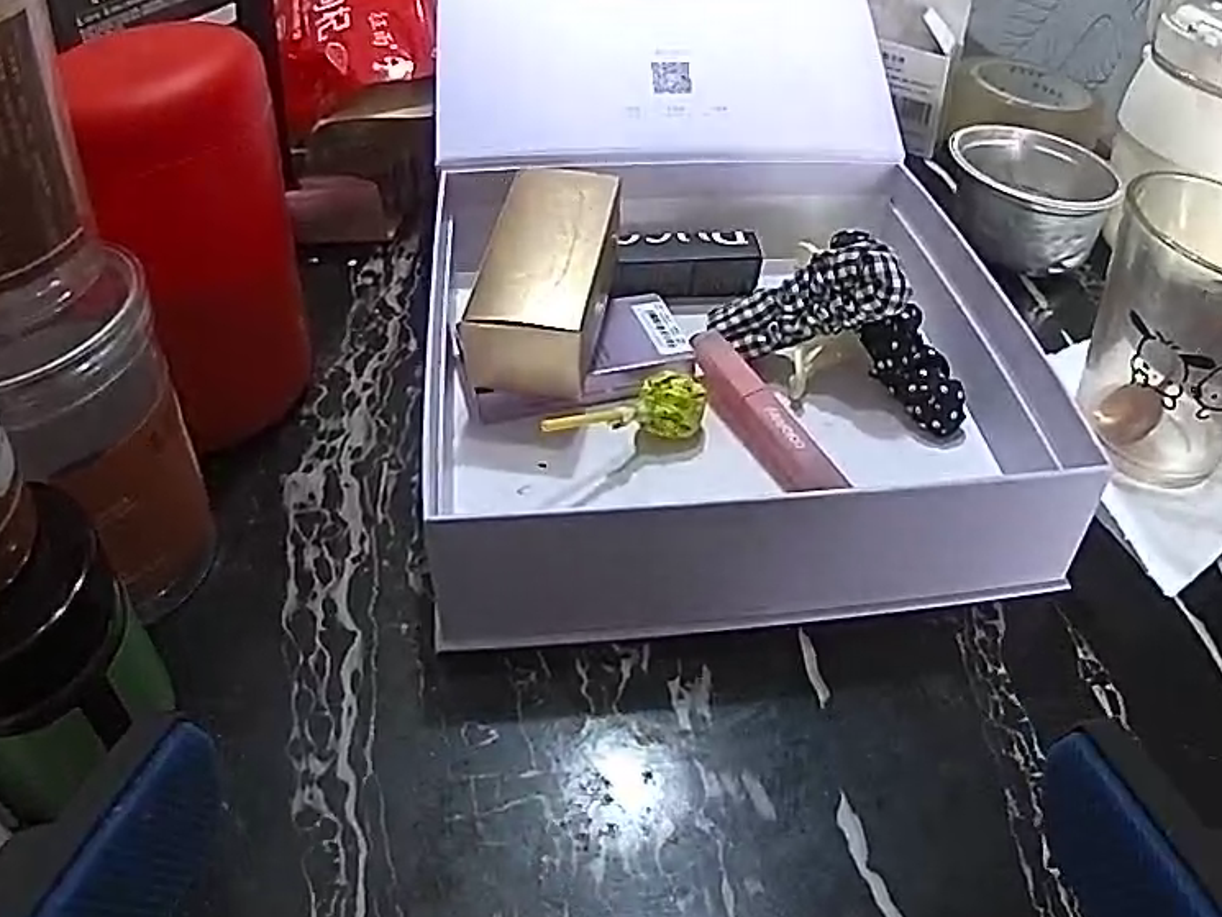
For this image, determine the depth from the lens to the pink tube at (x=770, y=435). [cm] Roughly 37.3 centimetres.
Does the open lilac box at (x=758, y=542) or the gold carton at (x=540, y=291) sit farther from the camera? The more distant is the gold carton.
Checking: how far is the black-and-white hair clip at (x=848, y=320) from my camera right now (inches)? Looks like 15.4 inches.
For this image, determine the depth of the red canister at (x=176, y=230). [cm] Looks like 31.9 centimetres.
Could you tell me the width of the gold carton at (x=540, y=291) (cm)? My estimate is 4.9 centimetres.
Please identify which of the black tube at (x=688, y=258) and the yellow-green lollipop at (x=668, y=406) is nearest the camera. The yellow-green lollipop is in front.
